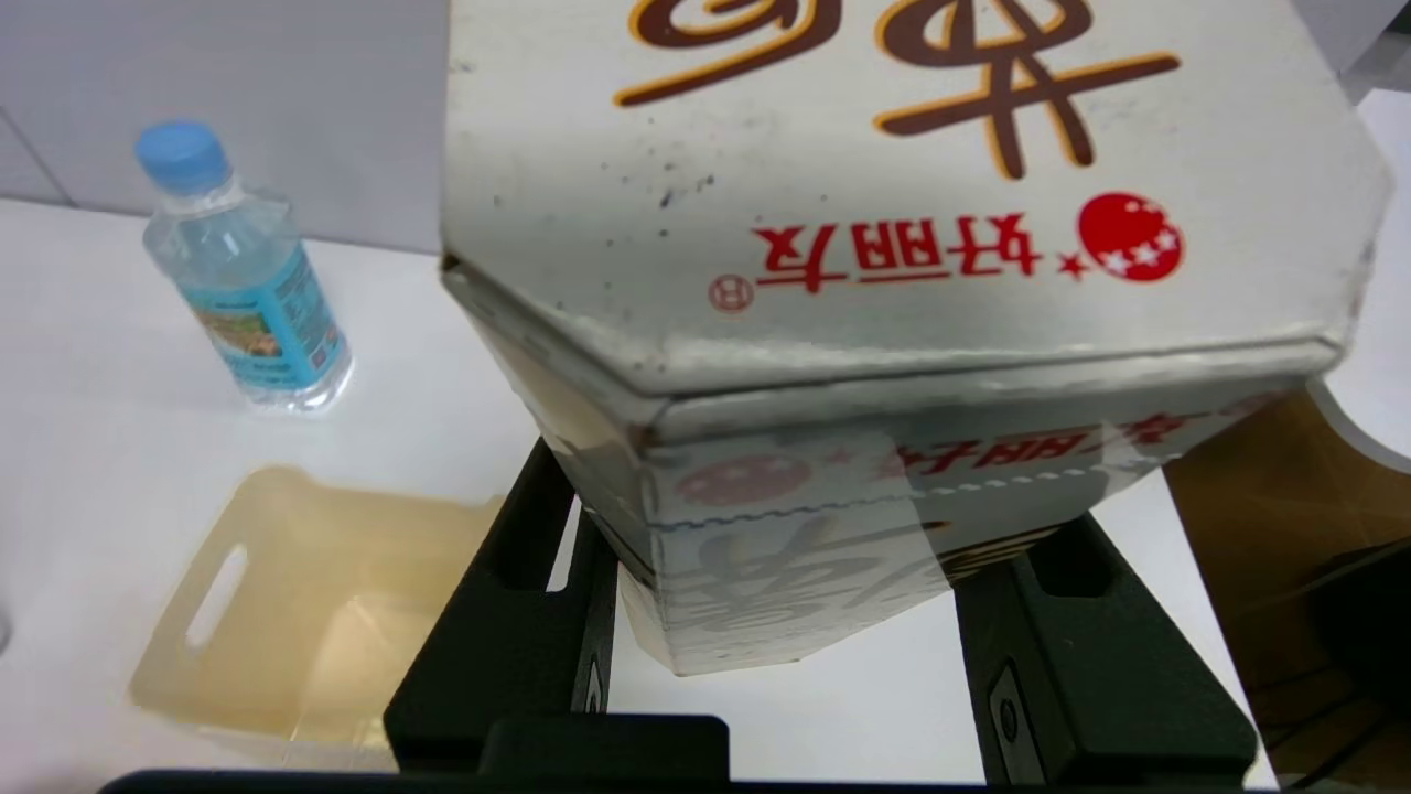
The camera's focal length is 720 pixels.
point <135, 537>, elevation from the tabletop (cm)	0
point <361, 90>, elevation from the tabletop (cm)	13
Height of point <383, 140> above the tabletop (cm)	10
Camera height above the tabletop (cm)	38
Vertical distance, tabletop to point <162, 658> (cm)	12
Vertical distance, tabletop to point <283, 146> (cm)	8
